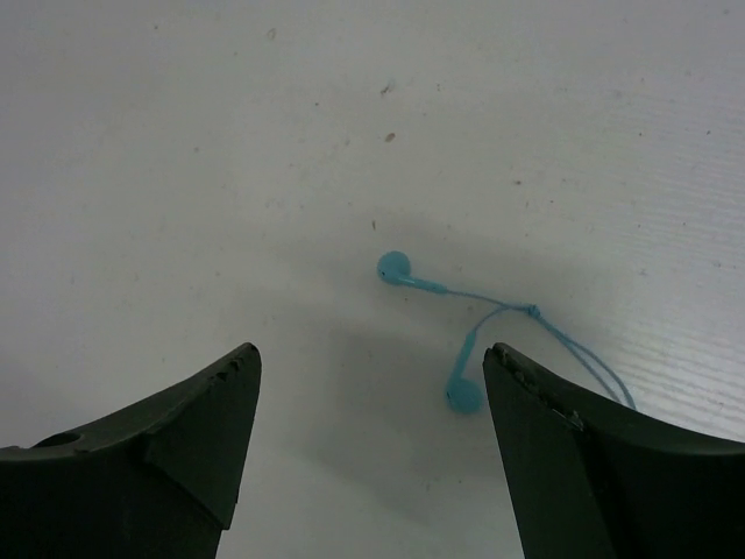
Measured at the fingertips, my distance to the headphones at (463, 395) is 3 in.
